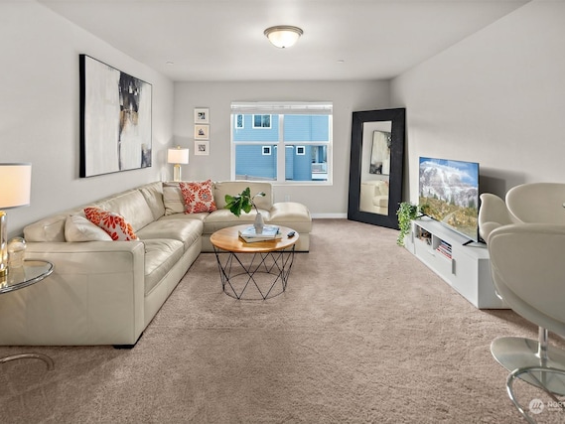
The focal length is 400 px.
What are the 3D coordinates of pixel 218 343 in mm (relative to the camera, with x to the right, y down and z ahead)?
(-405, 836, 2536)

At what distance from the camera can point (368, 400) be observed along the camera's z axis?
1.93m

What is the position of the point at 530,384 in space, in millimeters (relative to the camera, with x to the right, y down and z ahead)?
(1270, 884, 2023)

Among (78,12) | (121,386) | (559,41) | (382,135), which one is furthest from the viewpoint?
(382,135)

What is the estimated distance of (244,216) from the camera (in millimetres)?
4882

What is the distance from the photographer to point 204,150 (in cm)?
712

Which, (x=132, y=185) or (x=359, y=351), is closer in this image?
(x=359, y=351)

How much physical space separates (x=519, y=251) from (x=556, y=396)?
95cm

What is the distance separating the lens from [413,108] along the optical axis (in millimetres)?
5871

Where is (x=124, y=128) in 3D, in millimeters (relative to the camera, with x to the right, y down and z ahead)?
(-1854, -980, 4676)

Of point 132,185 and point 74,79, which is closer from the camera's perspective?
point 74,79

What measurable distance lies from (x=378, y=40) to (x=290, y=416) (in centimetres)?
384

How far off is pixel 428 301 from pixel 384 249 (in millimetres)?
1742

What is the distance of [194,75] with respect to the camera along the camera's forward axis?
636cm

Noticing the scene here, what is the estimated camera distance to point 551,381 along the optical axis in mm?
2058

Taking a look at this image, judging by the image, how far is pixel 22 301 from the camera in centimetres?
243

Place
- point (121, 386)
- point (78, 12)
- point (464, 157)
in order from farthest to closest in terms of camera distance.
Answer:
1. point (464, 157)
2. point (78, 12)
3. point (121, 386)

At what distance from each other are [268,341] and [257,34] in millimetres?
3035

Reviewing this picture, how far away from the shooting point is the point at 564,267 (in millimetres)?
1447

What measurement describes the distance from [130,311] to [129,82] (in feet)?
10.8

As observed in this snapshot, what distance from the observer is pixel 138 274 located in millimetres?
2535

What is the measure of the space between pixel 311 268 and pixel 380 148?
317cm
